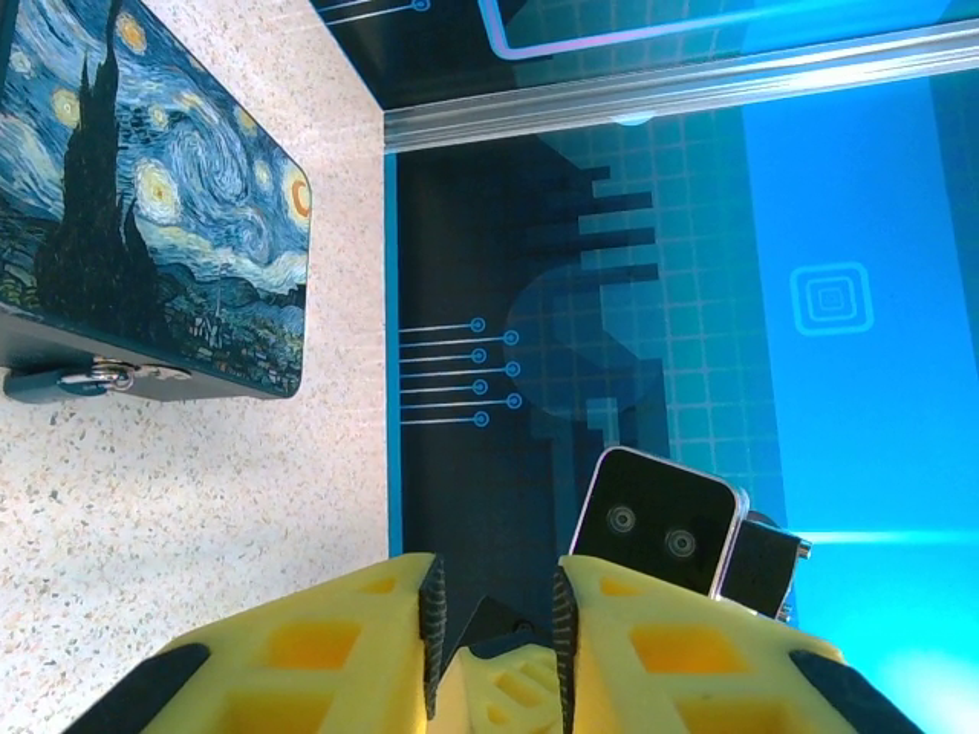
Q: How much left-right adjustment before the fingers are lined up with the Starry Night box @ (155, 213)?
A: Roughly 5.0 in left.
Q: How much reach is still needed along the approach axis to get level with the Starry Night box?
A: Estimated 5.8 in.
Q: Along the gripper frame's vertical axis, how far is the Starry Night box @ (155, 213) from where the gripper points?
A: Move 1.0 in up.
